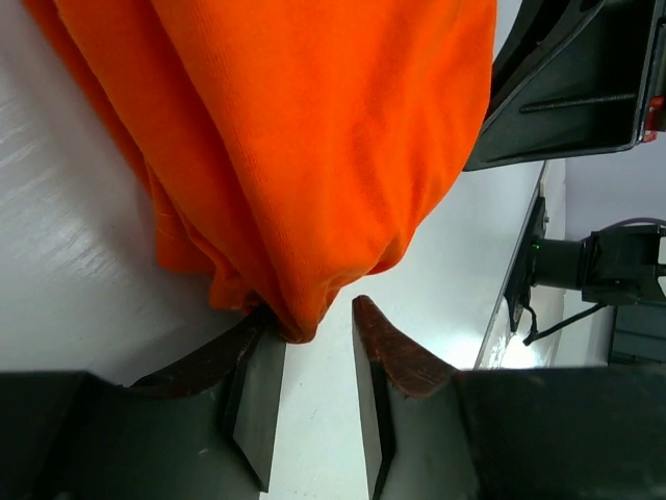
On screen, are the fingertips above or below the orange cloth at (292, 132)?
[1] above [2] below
2
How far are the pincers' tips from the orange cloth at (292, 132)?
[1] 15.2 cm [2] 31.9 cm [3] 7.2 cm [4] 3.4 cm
3
